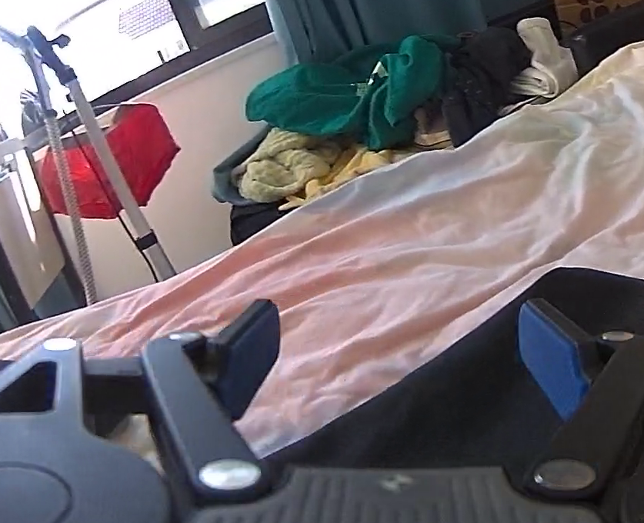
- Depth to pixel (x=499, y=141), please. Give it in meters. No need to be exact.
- Around 0.62 meters.
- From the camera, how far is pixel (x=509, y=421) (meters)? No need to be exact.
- Around 0.28 meters.
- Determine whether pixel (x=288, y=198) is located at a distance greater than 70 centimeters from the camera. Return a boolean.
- True
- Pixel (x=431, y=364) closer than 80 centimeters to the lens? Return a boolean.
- True
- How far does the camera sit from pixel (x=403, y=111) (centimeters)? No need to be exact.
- Around 131 centimeters.
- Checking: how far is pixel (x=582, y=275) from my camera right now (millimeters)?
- Around 334 millimeters.
